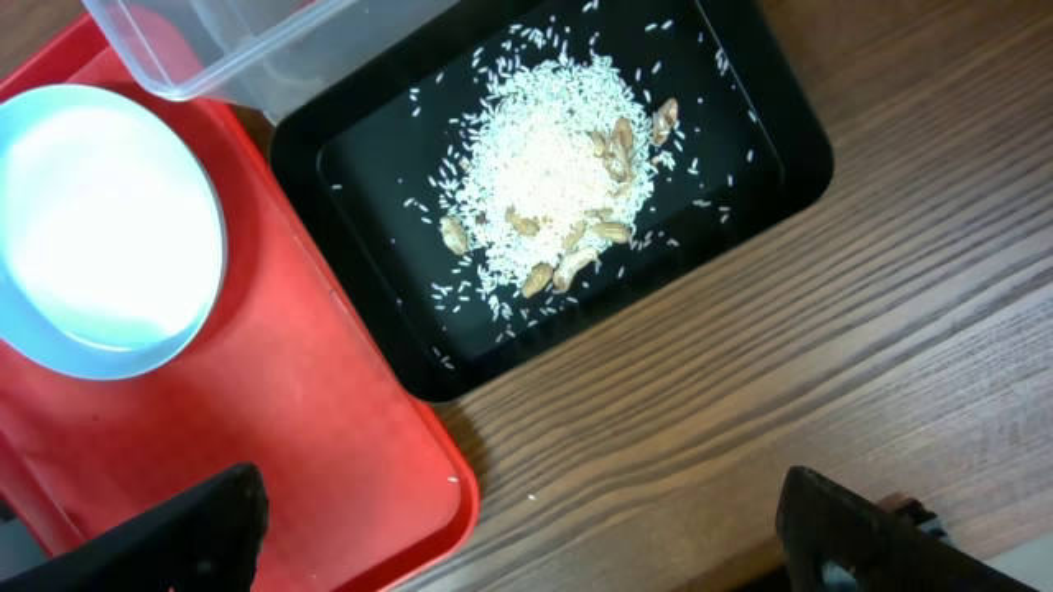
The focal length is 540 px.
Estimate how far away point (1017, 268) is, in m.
0.318
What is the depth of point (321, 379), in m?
0.357
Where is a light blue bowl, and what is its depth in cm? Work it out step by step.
Location: (111, 216)
Edges: (113, 94), (113, 379)
Apparent size = 379 - 94 = 285 px
Actual size ≈ 18.4 cm
Depth = focal length * actual size / apparent size = 540 * 18.4 / 285 = 34.9 cm
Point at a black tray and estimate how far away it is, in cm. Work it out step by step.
Location: (356, 153)
Edges: (334, 270), (767, 30)
Apparent size = sqrt((767 - 334)^2 + (270 - 30)^2) = 495 px
Actual size ≈ 27.6 cm
Depth = focal length * actual size / apparent size = 540 * 27.6 / 495 = 30.1 cm
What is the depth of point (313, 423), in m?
0.361
